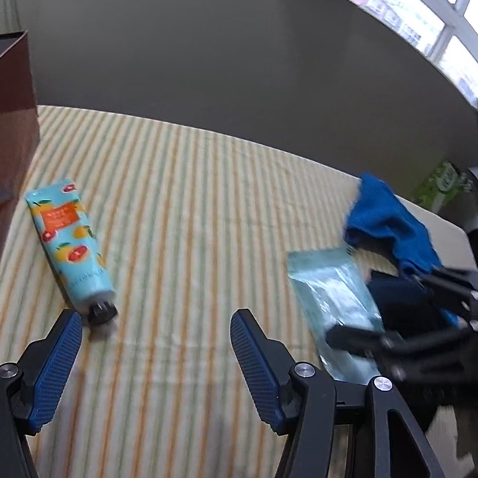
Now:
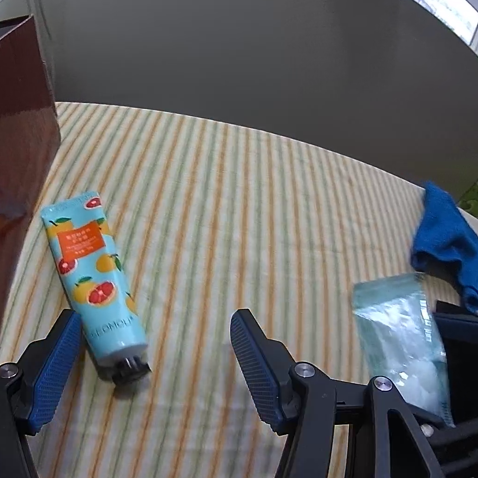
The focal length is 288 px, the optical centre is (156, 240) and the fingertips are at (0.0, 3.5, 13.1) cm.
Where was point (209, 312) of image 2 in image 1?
[164, 270]
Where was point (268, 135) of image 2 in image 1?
[215, 134]
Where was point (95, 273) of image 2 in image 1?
[72, 239]
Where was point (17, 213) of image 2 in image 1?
[5, 197]
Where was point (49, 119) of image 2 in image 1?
[32, 119]
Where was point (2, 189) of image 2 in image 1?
out of view
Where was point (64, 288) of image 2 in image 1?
[47, 253]
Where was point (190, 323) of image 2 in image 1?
[149, 278]
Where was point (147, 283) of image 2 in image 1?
[114, 249]
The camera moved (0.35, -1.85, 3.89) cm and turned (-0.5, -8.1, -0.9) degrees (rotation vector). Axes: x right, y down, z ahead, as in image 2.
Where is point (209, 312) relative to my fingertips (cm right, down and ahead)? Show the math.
Match in image 1: (164, 270)
Lens distortion: small
Corrected for the turn = (164, 270) rotated by (0.5, 8.1, 0.9) degrees = (205, 268)
Disparity in y = 268 - 312 = -44 px
Pixels from centre = 268 - 240 = 28 px
Depth = (focal length * move down - pixels from centre * move ahead) / disparity = (288 * (-1.85) - 28 * 3.89) / (-44) = (-532.8 - 108.92) / (-44) = -641.72 / (-44) = 14.6 cm
Right of the camera ≈ 2.8 cm
Down from the camera ≈ 3.8 cm
Offset = (right, down, depth) - fingertips = (2.8, 3.8, 14.6) - (0.0, 3.5, 13.1) = (2.8, 0.3, 1.5) cm
Between the fingers? maybe
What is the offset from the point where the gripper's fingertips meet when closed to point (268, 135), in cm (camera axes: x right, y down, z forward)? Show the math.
Match in image 1: (215, 134)
Lens distortion: too large to triangulate
Depth by eye ≈ 21.3 cm
Right of the camera ≈ 9.3 cm
Down from the camera ≈ -8.7 cm
Offset = (right, down, depth) - fingertips = (9.3, -8.7, 21.3) - (0.0, 3.5, 13.1) = (9.3, -12.2, 8.2) cm
Between the fingers? no
